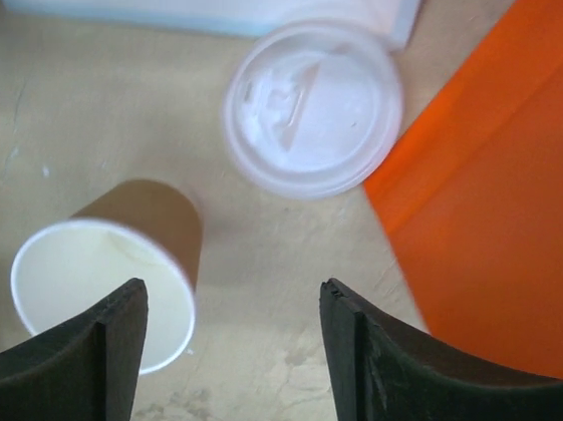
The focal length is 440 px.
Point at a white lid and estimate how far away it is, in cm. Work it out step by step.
Pixel: (313, 104)
Opposite edges: (224, 122), (402, 96)
Apparent size = √((402 - 224)² + (122 - 96)²) = 180 px
Physical size ≈ 9.6 cm
Distance = focal length × physical size / apparent size = 440 × 9.6 / 180 = 23.5 cm
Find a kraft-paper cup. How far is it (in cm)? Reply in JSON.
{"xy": [68, 283], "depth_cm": 22.2}
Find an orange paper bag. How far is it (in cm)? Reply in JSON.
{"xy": [512, 185], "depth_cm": 15.6}
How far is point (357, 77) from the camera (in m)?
0.23
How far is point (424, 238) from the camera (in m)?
0.19
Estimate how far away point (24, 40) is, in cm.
23.6
